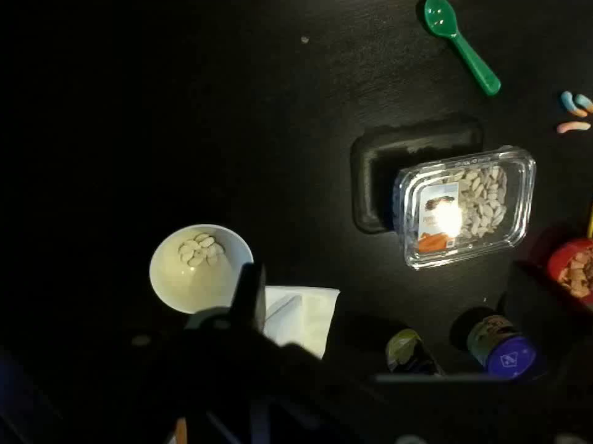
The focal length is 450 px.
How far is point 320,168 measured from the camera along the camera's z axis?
1.860 ft

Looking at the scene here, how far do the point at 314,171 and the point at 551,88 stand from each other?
0.338m

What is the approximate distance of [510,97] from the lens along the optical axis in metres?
0.591

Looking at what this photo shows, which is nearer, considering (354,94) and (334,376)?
(334,376)

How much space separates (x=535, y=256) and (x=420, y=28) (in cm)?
41.1

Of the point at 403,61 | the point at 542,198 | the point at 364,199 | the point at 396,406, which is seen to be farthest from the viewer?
the point at 542,198

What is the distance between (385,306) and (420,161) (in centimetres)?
22.6

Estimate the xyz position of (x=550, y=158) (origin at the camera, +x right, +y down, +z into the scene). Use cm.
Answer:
(36.3, -9.1, 64.5)

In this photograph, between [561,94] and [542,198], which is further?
[542,198]

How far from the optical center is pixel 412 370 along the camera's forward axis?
664 mm

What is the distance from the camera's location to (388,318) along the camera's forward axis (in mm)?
691

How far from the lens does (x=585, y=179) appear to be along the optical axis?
2.218 feet

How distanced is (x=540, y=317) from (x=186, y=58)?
44.4cm

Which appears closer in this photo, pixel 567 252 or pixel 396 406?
pixel 396 406

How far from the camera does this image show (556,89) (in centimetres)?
60.2

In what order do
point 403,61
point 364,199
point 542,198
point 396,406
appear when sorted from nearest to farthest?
1. point 396,406
2. point 403,61
3. point 364,199
4. point 542,198

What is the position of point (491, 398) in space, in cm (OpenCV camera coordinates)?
(3.9, 3.6, 9.1)

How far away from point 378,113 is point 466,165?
12.7 centimetres

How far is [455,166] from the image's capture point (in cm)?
55.5

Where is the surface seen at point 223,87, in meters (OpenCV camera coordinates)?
(-0.080, -0.149, 0.503)

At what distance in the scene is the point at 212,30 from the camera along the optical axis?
0.478m

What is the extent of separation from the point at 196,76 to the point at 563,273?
628 millimetres

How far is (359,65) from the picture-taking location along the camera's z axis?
20.81 inches
